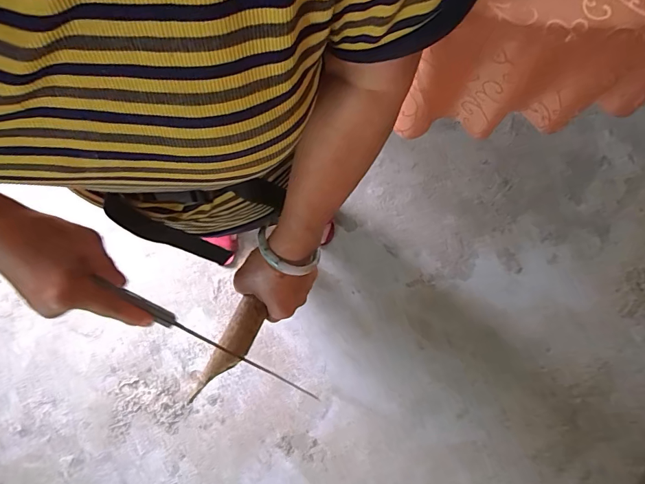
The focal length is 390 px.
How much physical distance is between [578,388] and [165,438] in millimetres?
1327

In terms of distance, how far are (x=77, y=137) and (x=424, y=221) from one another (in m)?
1.26

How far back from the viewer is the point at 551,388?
1.29 meters

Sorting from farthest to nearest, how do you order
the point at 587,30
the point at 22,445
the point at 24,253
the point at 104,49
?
the point at 22,445 → the point at 587,30 → the point at 24,253 → the point at 104,49

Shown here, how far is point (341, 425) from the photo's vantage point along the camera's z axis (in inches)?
48.82

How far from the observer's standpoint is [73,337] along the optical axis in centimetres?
125.6

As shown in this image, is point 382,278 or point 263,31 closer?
point 263,31

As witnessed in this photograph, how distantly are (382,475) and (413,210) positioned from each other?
0.86m

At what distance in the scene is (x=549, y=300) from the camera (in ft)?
4.22

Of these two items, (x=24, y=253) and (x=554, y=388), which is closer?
(x=24, y=253)

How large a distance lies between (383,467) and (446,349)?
0.41 m

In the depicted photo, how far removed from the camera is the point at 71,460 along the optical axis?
1210 mm

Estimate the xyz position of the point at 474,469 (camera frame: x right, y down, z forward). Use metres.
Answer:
(0.476, 0.708, 1.220)

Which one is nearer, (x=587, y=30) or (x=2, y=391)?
(x=587, y=30)

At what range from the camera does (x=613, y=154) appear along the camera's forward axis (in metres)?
1.41

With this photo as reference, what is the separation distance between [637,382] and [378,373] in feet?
2.69

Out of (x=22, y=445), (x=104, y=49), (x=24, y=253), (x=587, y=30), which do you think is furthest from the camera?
(x=22, y=445)

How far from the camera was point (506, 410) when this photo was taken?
1.22 metres

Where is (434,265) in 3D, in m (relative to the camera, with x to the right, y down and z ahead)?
(0.385, 0.079, 1.343)

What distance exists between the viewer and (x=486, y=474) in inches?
47.33

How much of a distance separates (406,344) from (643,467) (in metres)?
0.78

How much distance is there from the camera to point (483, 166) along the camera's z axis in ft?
4.58

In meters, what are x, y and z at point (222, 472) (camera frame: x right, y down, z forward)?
(-0.310, 0.714, 1.213)
